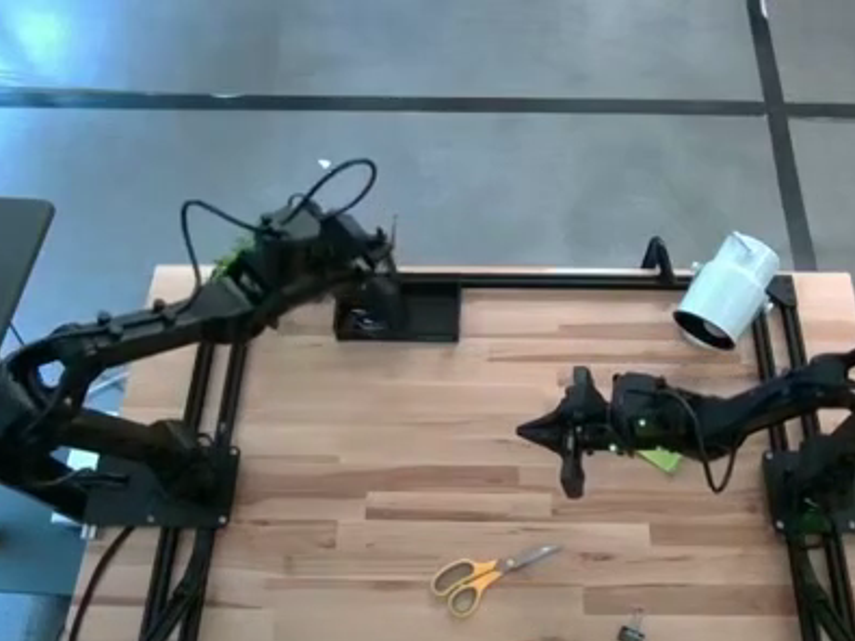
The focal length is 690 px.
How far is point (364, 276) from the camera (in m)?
0.931
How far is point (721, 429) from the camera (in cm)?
82.3
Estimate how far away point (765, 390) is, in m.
0.778
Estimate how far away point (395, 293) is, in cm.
90.9
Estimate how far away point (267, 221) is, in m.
0.803
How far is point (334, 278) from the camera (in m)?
0.903
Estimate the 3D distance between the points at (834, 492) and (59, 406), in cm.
90.9
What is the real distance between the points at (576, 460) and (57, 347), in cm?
59.1
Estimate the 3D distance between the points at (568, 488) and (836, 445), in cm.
33.6
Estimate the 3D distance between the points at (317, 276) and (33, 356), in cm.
32.5
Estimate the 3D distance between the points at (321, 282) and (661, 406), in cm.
45.2
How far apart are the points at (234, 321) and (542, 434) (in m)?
0.415
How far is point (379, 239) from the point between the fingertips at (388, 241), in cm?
1.7
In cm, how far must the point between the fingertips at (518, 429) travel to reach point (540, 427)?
3.1
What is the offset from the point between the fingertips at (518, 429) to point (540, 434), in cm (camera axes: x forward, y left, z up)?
-2.9, -2.8, -0.4
